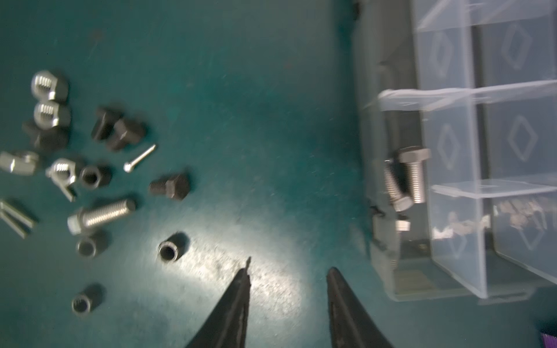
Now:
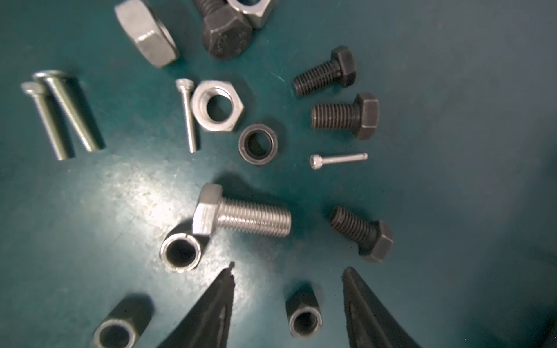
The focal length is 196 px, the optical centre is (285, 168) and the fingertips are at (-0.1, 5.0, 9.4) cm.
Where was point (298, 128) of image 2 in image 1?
[113, 155]
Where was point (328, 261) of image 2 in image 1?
[173, 212]
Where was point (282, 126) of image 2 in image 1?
[106, 160]
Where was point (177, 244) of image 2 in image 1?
[83, 246]
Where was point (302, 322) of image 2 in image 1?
[168, 253]
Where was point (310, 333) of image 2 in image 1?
[173, 256]
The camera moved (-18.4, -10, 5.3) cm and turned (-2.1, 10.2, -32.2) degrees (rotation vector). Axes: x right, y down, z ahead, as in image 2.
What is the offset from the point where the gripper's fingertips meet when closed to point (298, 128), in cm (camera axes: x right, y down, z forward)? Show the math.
In image 1: (113, 155)
Lens distortion: small
With the camera's turn undone = (113, 155) rotated by (2.1, -10.2, 32.2) degrees = (84, 26)
Parallax in x = 84 - 298 = -214 px
Pixels from centre = 84 - 285 = -201 px
Depth = (focal length * move right - pixels from centre * move ahead) / parallax = (196 * (-18.4) - (-201) * 5.3) / (-214) = (-3606.4 - (-1065.3)) / (-214) = -2541.1 / (-214) = 11.9 cm
Right of the camera = (x - centre x) * depth / focal length = (298 - 285) * 11.9 / 196 = 0.8 cm
Down from the camera = (y - centre y) * depth / focal length = (128 - 168) * 11.9 / 196 = -2.4 cm
Offset = (right, down, depth) - fingertips = (0.8, -2.4, 11.9) - (-0.1, 5.0, 9.4) = (0.9, -7.4, 2.5) cm
Between the fingers? no
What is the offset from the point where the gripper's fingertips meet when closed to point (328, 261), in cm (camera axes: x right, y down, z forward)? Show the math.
In image 1: (173, 212)
Lens distortion: small
With the camera's turn undone = (173, 212) rotated by (2.1, -10.2, 32.2) degrees = (117, 125)
Parallax in x = 117 - 328 = -211 px
Pixels from centre = 117 - 285 = -168 px
Depth = (focal length * move right - pixels from centre * move ahead) / parallax = (196 * (-18.4) - (-168) * 5.3) / (-211) = (-3606.4 - (-890.4)) / (-211) = -2716 / (-211) = 12.9 cm
Right of the camera ~ 2.8 cm
Down from the camera ~ 5.7 cm
Offset = (right, down, depth) - fingertips = (2.8, 5.7, 12.9) - (-0.1, 5.0, 9.4) = (2.9, 0.7, 3.5) cm
Between the fingers? no
